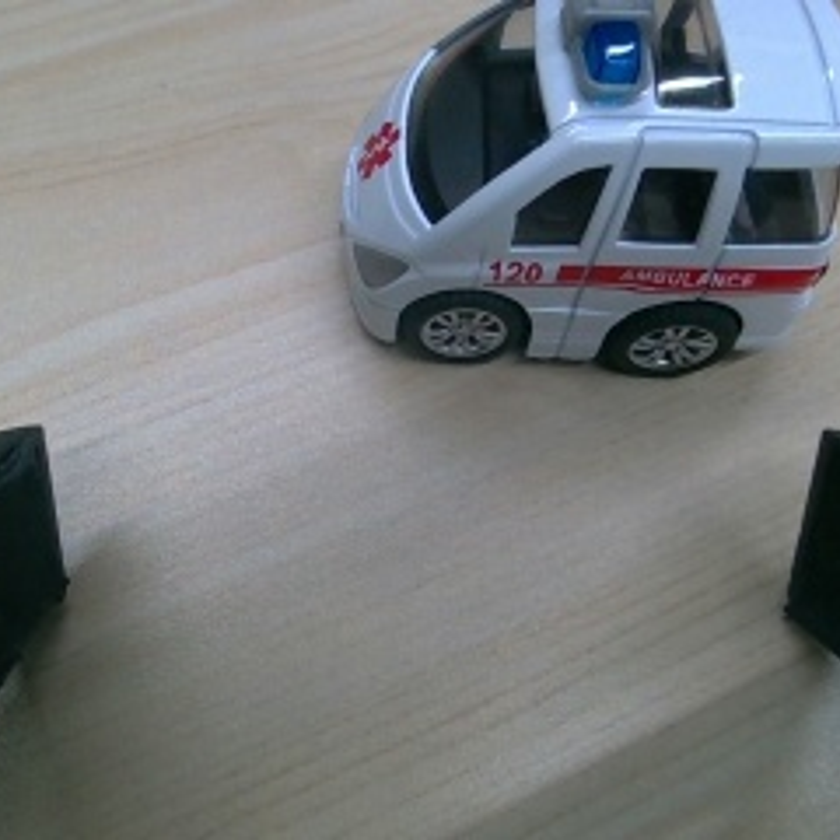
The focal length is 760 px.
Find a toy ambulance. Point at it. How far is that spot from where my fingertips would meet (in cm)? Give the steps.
Where the fingertips would meet: at (421, 471), depth ≈ 11.4 cm
Toy ambulance: at (607, 187), depth ≈ 8.3 cm
Forward = object depth − fingertip depth = 8.3 − 11.4 = -3.1 cm
Right of the fingertips ≈ 1.8 cm
Down from the fingertips ≈ -3.3 cm
Total distance = √(forward² + right² + down²) = √((-3.1)² + 1.8² + (-3.3)²) = 4.9 cm
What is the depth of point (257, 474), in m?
0.104
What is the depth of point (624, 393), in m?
0.109
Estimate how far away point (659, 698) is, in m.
0.091
